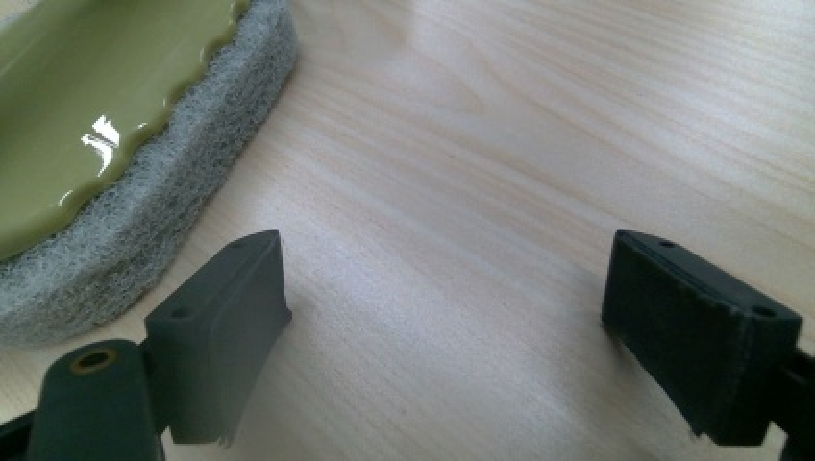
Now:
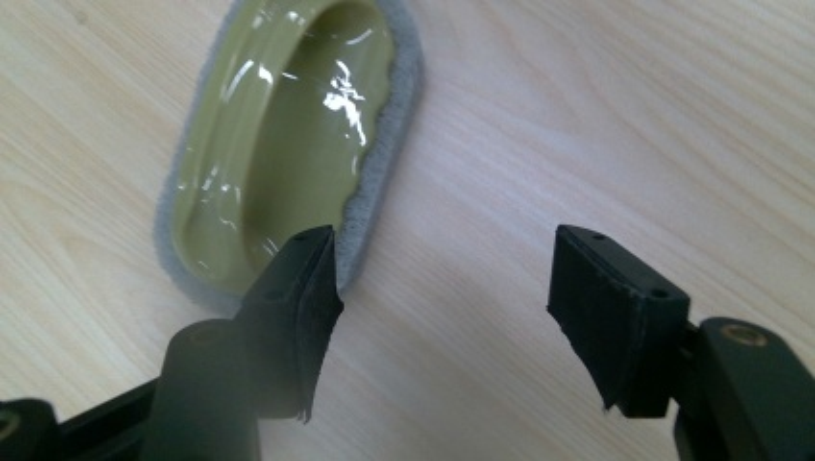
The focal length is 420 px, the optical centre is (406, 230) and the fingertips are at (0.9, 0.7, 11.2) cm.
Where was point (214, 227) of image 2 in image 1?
out of view
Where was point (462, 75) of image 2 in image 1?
[343, 63]
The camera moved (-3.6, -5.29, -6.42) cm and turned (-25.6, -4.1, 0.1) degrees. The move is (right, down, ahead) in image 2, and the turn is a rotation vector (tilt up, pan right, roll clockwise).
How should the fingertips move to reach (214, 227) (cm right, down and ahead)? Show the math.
In image 1: out of view, so can't triangulate
Depth by eye: about 13.7 cm
Right of the camera = (x - centre x) * depth / focal length = (214 - 406) * 13.7 / 420 = -6.3 cm
Down from the camera = (y - centre y) * depth / focal length = (227 - 230) * 13.7 / 420 = -0.1 cm
Offset = (right, down, depth) - fingertips = (-6.3, -0.1, 13.7) - (0.9, 0.7, 11.2) = (-7.2, -0.8, 2.5) cm
Is that point where the fingertips would close? no
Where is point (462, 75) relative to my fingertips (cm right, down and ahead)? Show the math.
In image 1: (343, 63)
Lens distortion: small
With the camera's turn undone = (343, 63) rotated by (25.6, 4.1, -0.1) degrees = (356, -221)
Disparity in y = -221 - 75 = -296 px
Pixels from centre = -221 - 230 = -451 px
Depth = (focal length * move down - pixels from centre * move ahead) / disparity = (420 * (-5.29) - (-451) * (-6.42)) / (-296) = (-2221.8 - 2895.42) / (-296) = -5117.22 / (-296) = 17.3 cm
Right of the camera = (x - centre x) * depth / focal length = (462 - 406) * 17.3 / 420 = 2.3 cm
Down from the camera = (y - centre y) * depth / focal length = (75 - 230) * 17.3 / 420 = -6.4 cm
Offset = (right, down, depth) - fingertips = (2.3, -6.4, 17.3) - (0.9, 0.7, 11.2) = (1.4, -7.1, 6.1) cm
Is that point where the fingertips would close? no
